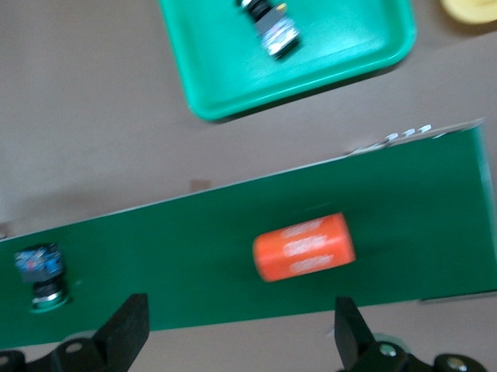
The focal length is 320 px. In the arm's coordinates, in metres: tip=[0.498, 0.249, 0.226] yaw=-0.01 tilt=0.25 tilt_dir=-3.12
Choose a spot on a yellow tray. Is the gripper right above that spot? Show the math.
Yellow tray: pixel (472, 6)
Spot straight below the gripper: (282, 243)
Error right in the image ≈ 0.163 m
Error up in the image ≈ 0.209 m
Image right, in the arm's axes = (cos(yaw), sin(yaw)) = (cos(-0.01), sin(-0.01)) = (1.000, -0.010)
Image up, in the arm's axes = (-sin(yaw), cos(yaw)) = (0.010, 1.000)
Move = error right · image right + error up · image up = 0.163 · (1.000, -0.010) + 0.209 · (0.010, 1.000) = (0.165, 0.207) m
New position = tip + move = (0.498, 0.249) + (0.165, 0.207) = (0.663, 0.456) m
Distance to move = √(0.165² + 0.207²) = 0.265 m
Lined up (within 0.02 m)? 0.265 ≥ 0.02, so no
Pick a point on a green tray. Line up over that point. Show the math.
Green tray: pixel (357, 31)
Spot straight below the gripper: (282, 243)
Error right in the image ≈ 0.062 m
Error up in the image ≈ 0.205 m
Image right, in the arm's axes = (cos(yaw), sin(yaw)) = (cos(-0.01), sin(-0.01)) = (1.000, -0.010)
Image up, in the arm's axes = (-sin(yaw), cos(yaw)) = (0.010, 1.000)
Move = error right · image right + error up · image up = 0.062 · (1.000, -0.010) + 0.205 · (0.010, 1.000) = (0.064, 0.204) m
New position = tip + move = (0.498, 0.249) + (0.064, 0.204) = (0.562, 0.453) m
Distance to move = √(0.064² + 0.204²) = 0.214 m
Lined up before the move (within 0.02 m)? 0.214 ≥ 0.02, so no
